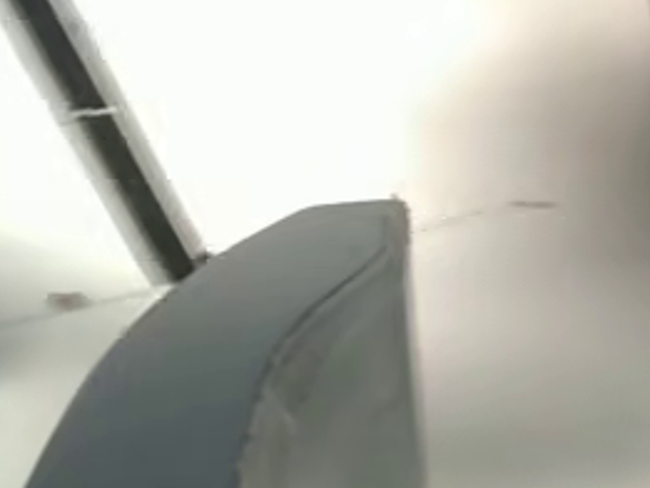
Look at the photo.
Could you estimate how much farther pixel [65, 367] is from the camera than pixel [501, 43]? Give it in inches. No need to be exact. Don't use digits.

four inches

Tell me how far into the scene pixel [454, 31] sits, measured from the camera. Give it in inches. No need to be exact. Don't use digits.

eleven inches

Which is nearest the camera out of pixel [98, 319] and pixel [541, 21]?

pixel [541, 21]

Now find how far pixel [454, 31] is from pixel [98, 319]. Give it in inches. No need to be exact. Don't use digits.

seven inches

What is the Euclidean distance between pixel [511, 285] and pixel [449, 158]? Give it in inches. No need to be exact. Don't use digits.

two inches

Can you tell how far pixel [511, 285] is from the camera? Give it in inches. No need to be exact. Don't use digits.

thirteen inches

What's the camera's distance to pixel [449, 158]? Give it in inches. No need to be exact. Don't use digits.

twelve inches

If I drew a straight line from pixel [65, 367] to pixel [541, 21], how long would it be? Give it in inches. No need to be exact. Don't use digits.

nine inches

